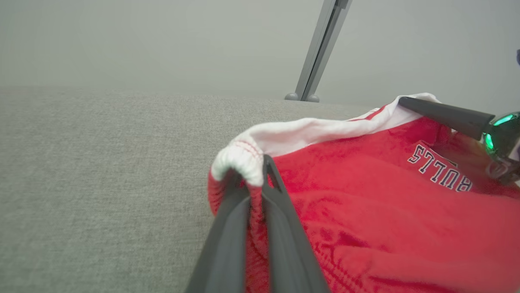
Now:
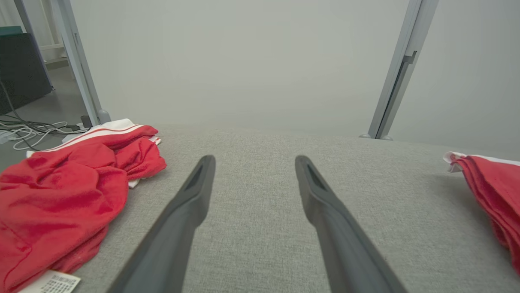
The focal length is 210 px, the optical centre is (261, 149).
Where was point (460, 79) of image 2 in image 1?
[388, 34]
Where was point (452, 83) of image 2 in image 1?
[380, 38]
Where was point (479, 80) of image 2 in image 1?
[405, 37]
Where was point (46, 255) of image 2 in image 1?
out of view
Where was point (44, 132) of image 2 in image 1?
out of view
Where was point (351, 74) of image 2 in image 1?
[278, 16]
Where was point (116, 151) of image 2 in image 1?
out of view
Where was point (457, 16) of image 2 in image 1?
out of view
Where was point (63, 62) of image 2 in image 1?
out of view
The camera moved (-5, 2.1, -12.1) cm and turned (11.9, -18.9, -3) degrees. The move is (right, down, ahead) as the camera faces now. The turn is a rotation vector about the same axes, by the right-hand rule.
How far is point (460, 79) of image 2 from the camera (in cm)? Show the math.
Same point in image 1: (388, 34)
Lens distortion: too large to triangulate
Depth: about 57.2 cm
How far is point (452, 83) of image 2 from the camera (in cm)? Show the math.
Same point in image 1: (380, 38)
Lens distortion: too large to triangulate
Depth: about 58.0 cm
